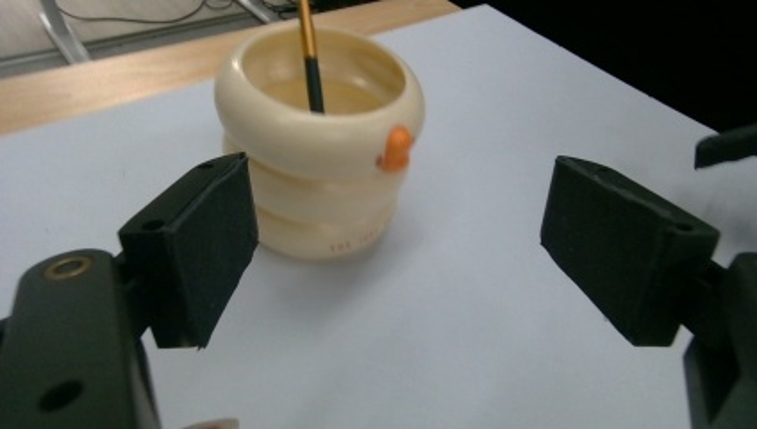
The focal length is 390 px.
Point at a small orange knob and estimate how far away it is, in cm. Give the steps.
Location: (397, 149)
Opposite edges: (389, 170), (406, 129)
Size in pixels = √((406 − 389)² + (170 − 129)²) = 44 px
Real size ≈ 2.0 cm
Distance from the camera = focal length × real size ÷ size in pixels = 390 × 2.0 ÷ 44 = 17.7 cm
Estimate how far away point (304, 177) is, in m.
0.168
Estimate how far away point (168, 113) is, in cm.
28.9
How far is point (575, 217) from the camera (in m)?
0.092
